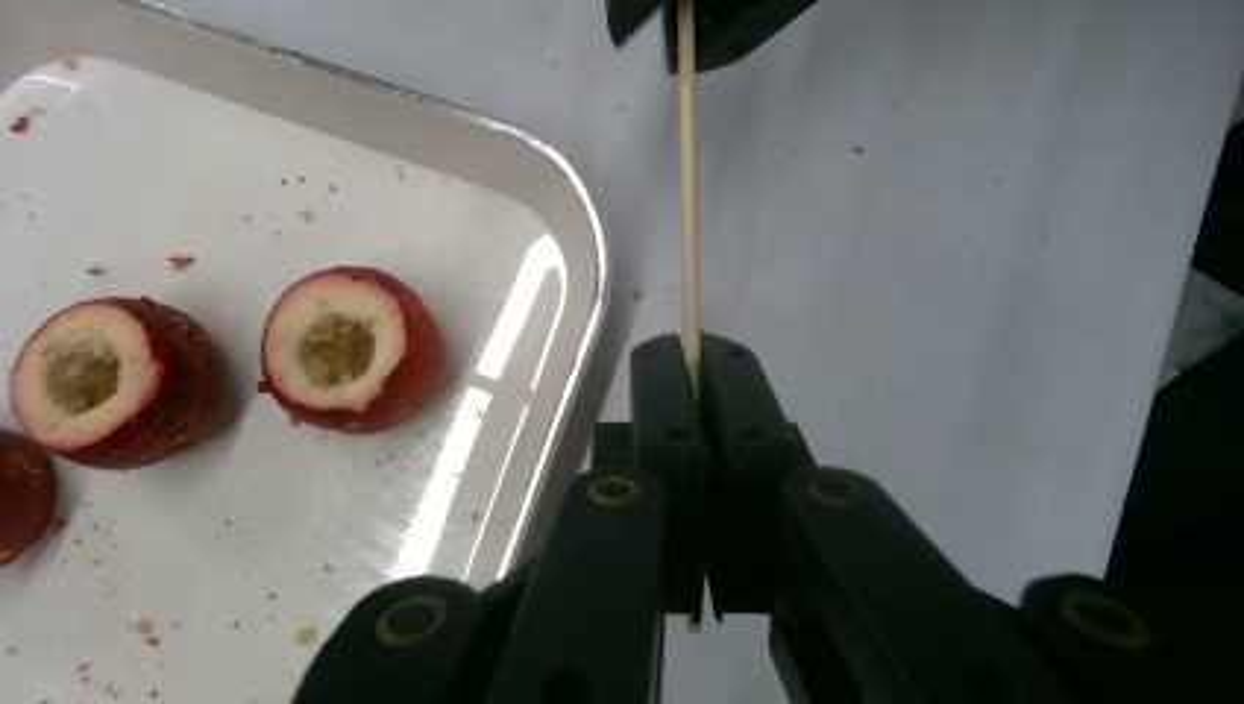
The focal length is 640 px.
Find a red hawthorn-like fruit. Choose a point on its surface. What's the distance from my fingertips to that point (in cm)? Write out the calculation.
Where the fingertips would meet: at (677, 394), depth: about 11.4 cm
Red hawthorn-like fruit: at (350, 335), depth: about 11.4 cm
Ahead = object depth - fingertip depth = 11.4 - 11.4 = 0.0 cm
Right of the fingertips: about -5.8 cm
Down from the fingertips: about -1.0 cm
Straight-line distance = sqrt(ahead^2 + right^2 + down^2) = sqrt(0.0^2 + (-5.8)^2 + (-1.0)^2) = 5.9 cm
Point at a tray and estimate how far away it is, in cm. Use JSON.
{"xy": [195, 145], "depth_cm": 13.6}
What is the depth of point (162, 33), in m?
0.13
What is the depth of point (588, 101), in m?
0.14
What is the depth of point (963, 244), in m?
0.14
